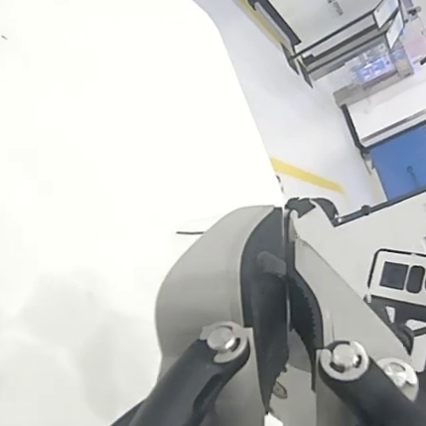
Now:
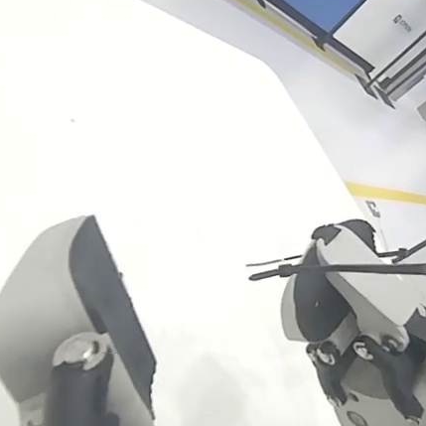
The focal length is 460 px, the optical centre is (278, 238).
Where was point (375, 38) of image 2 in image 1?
[307, 12]
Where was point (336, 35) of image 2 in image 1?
out of view
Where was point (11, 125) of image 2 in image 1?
out of view
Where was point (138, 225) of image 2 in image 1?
[72, 169]
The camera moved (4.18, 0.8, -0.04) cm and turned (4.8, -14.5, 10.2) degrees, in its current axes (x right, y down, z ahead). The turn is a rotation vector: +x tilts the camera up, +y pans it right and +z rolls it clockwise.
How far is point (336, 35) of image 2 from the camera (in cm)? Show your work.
In image 1: out of view, so can't triangulate
Estimated depth ≈ 337.2 cm
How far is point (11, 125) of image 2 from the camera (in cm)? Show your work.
In image 1: out of view, so can't triangulate
Estimated depth ≈ 29.7 cm
